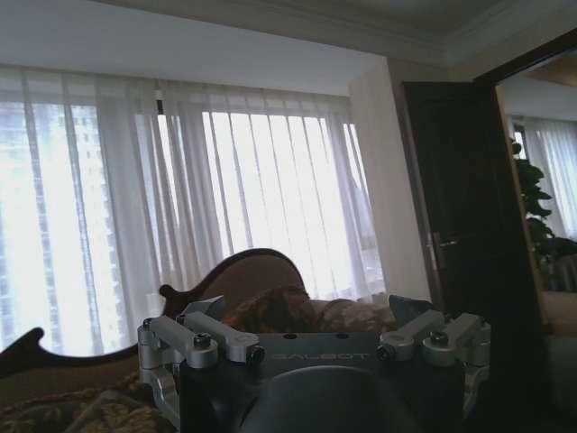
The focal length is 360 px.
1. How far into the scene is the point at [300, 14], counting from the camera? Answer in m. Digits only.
2.00
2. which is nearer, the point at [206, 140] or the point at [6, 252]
point at [6, 252]
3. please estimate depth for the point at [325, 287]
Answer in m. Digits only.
2.95
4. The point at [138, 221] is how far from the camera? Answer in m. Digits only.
2.28
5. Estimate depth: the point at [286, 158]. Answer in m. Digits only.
2.94
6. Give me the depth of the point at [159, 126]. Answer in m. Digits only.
2.45
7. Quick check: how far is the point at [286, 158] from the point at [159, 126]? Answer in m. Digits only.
1.01
